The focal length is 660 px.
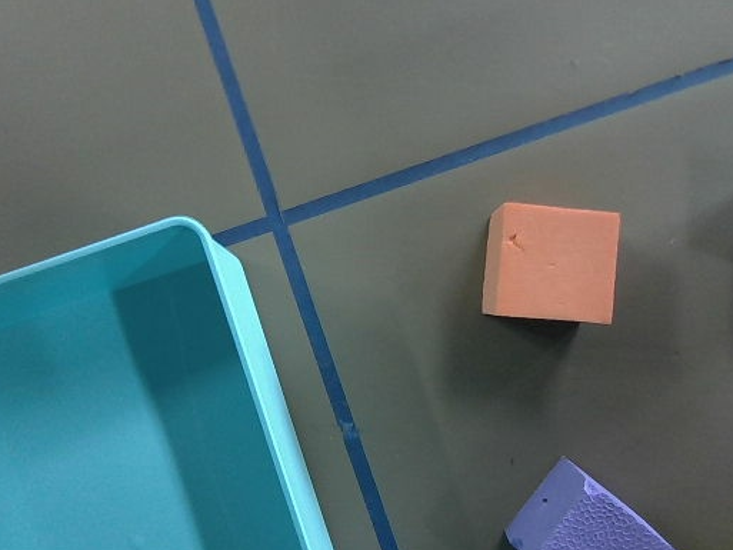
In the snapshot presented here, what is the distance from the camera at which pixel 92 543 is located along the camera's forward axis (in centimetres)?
40.7

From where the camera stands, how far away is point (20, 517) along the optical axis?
1.341 feet

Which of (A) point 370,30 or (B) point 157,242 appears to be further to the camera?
(A) point 370,30

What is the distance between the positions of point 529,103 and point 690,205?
0.390 feet

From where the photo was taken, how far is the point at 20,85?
1.372ft

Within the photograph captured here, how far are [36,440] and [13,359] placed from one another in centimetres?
5.1

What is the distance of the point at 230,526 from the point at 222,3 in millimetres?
320

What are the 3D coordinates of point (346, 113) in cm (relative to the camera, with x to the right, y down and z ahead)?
(-1.2, -10.0, 41.2)

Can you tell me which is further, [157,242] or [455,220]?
[455,220]

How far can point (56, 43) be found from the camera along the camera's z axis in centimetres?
41.8

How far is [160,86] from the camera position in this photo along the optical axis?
0.42 m

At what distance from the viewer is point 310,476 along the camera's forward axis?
40.7 cm

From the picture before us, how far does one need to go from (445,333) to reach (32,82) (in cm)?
29.7

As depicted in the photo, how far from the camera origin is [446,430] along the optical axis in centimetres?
40.5

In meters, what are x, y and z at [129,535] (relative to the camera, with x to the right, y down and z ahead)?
(-0.142, 0.156, 0.407)

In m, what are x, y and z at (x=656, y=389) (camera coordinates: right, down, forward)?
(0.179, 0.071, 0.402)

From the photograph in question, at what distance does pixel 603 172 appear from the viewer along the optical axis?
16.02 inches

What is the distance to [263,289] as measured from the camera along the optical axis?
0.41 m

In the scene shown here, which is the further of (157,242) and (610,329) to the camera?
(610,329)

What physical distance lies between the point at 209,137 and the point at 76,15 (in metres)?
0.11

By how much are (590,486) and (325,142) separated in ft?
0.82
